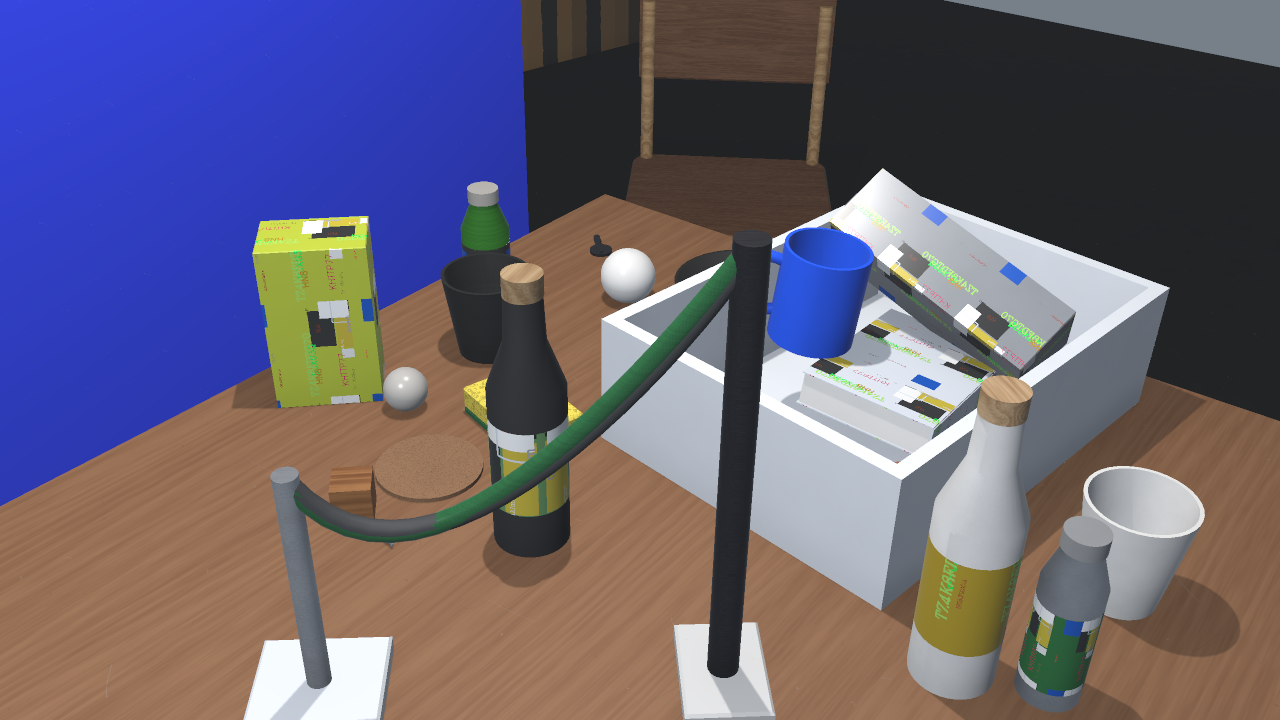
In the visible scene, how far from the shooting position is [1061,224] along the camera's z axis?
3660mm

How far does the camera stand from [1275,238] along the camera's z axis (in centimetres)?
360.2

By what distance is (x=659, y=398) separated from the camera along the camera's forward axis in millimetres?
1011

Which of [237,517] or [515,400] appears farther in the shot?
[237,517]

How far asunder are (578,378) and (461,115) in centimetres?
46.2

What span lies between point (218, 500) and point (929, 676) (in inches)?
22.52

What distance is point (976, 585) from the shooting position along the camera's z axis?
786mm

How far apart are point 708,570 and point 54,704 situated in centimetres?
46.2

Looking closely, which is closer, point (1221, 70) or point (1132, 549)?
point (1132, 549)

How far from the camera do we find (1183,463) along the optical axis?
107.2 cm

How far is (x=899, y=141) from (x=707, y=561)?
3455 millimetres

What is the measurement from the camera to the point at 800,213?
8.601ft

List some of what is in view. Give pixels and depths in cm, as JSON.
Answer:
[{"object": "ball", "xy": [628, 275], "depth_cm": 126.0}, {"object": "bottle", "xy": [1065, 617], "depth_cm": 78.9}]

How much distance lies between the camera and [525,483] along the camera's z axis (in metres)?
0.743

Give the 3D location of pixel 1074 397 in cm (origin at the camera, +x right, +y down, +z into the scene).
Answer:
(35.8, 3.1, 102.6)

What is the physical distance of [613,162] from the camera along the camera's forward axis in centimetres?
400.4

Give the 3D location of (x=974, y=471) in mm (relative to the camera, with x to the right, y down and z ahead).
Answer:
(205, 68, 764)

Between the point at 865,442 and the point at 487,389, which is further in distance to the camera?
the point at 865,442
